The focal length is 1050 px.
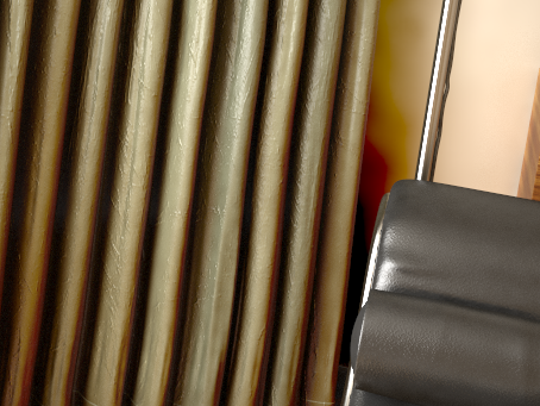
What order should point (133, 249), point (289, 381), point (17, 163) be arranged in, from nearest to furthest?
point (17, 163), point (133, 249), point (289, 381)

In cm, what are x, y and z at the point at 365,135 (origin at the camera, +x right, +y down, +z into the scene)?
(23, -16, 253)

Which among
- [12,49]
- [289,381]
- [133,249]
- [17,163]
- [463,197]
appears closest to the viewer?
[463,197]

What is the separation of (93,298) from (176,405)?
0.30 meters

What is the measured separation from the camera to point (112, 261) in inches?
85.0

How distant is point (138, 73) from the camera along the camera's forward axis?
6.69 feet

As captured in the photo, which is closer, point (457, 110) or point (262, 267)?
point (262, 267)

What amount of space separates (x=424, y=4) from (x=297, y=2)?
435mm

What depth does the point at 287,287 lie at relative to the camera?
230 centimetres

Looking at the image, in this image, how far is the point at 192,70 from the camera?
2060 millimetres

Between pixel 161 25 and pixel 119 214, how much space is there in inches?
15.6

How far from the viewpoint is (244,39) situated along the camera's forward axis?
2091 millimetres

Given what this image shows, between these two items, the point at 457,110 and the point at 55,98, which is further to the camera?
the point at 457,110

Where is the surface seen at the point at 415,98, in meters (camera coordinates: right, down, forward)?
(0.34, -0.25, 2.48)

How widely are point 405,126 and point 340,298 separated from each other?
1.44 feet

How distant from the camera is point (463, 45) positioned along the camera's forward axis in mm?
2430

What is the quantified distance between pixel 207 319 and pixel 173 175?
0.33 meters

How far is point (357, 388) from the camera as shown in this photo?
4.64 feet

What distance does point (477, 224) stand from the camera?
1.53 m

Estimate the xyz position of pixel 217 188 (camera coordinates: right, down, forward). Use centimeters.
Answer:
(-11, -3, 218)

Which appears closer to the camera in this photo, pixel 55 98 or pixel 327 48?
pixel 55 98

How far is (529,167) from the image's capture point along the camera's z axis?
7.25 ft

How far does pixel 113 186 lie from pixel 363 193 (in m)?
0.69
